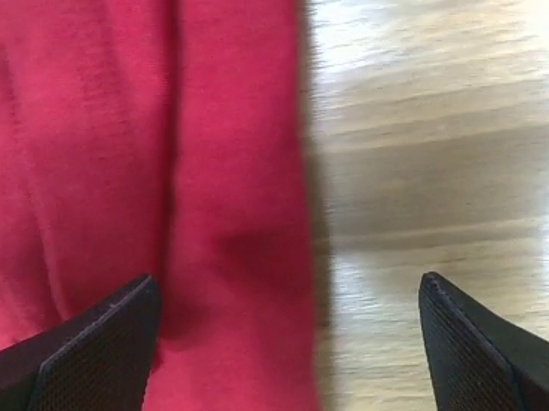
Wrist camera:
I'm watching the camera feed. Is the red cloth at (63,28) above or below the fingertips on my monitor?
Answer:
In the image, the red cloth at (63,28) is above the fingertips.
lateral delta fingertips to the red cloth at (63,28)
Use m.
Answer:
Roughly 0.060 meters left for the red cloth at (63,28).
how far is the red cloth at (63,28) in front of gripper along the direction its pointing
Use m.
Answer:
About 0.058 meters, forward only.
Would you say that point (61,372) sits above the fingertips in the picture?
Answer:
No.
